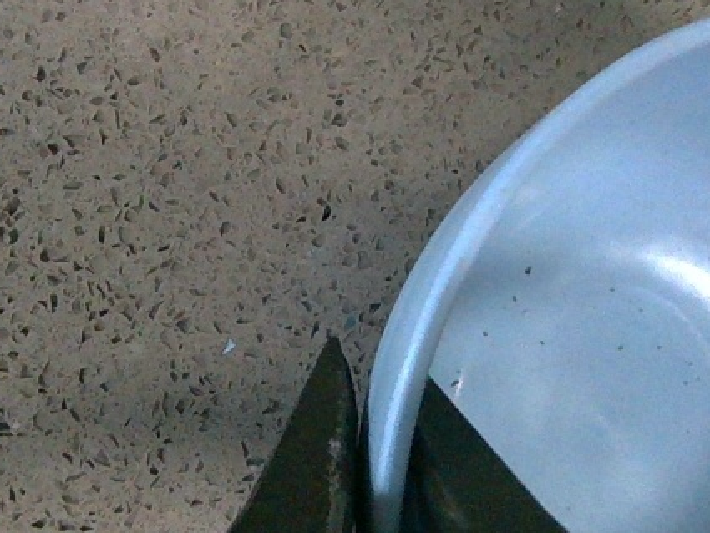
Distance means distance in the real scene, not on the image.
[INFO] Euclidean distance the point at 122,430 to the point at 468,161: 87 mm
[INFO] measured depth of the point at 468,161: 142 mm
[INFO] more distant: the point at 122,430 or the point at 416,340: The point at 122,430
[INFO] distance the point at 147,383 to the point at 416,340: 65 mm
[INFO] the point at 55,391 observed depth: 116 mm
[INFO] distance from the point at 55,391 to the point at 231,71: 69 mm
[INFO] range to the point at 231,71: 130 mm
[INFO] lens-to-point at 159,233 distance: 124 mm
